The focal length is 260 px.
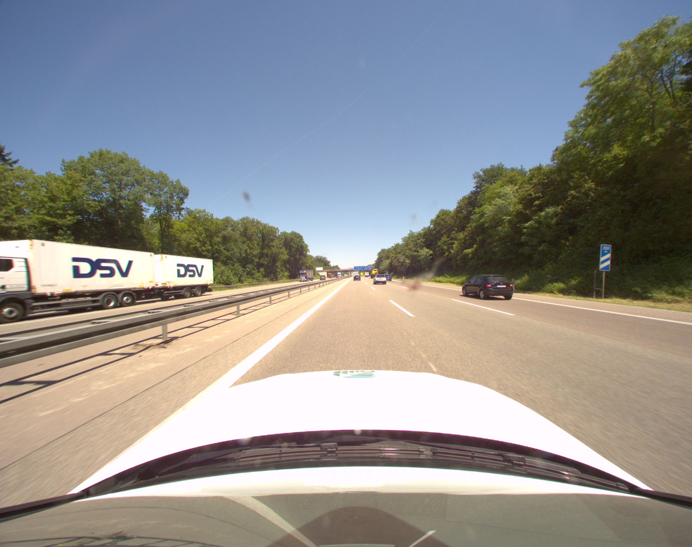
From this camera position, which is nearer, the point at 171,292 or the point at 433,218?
the point at 171,292

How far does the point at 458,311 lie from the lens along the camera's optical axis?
33.8ft

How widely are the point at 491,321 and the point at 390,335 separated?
149 inches

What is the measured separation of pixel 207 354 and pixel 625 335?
9434 mm

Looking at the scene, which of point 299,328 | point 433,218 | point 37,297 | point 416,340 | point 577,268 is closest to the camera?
point 416,340

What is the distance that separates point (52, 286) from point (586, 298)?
29.1 m

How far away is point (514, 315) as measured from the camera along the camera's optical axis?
9210mm

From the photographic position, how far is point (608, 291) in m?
16.1

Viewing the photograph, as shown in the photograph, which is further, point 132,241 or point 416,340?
point 132,241

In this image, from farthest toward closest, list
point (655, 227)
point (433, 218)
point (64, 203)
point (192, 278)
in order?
point (433, 218) > point (64, 203) > point (192, 278) > point (655, 227)

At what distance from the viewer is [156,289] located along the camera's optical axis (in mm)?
21261

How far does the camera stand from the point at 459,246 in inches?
1724

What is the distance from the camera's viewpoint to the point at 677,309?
33.2 feet

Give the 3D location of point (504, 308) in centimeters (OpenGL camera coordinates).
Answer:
(660, -153, -1109)

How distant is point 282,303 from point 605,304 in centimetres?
1592

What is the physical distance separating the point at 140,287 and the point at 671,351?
86.3 ft

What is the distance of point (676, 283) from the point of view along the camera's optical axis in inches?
517

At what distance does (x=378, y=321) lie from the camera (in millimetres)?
8312

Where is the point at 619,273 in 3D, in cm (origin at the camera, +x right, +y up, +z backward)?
(1748, -9, -1685)

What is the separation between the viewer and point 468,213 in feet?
153

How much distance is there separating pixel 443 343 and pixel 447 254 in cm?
4521

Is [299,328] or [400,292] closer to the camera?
[299,328]

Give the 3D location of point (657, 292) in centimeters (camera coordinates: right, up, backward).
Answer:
(1566, -102, -1322)
